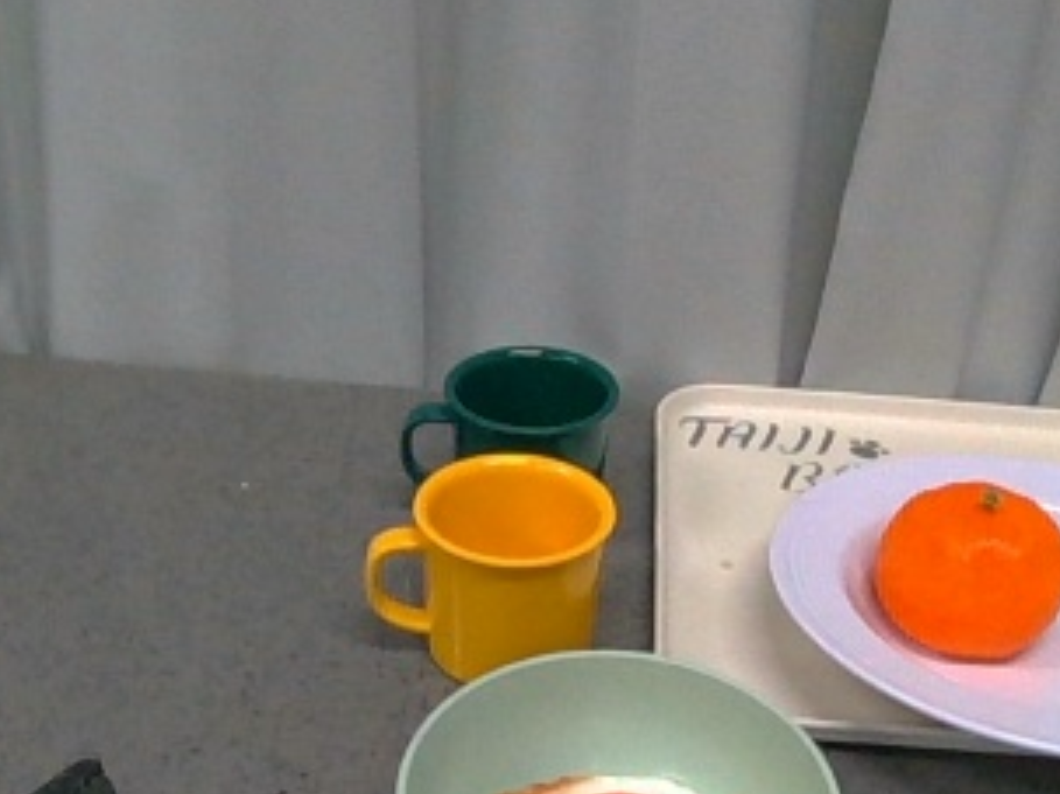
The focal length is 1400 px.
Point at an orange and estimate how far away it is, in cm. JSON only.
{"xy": [974, 564], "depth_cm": 53.9}
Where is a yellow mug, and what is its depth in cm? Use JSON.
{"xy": [509, 529], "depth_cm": 56.1}
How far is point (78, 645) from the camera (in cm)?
56.2
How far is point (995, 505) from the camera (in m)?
0.55
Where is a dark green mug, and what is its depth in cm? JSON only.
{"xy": [547, 400], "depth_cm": 64.0}
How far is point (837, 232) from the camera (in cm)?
69.1
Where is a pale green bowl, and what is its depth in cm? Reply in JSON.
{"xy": [592, 711], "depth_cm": 47.7}
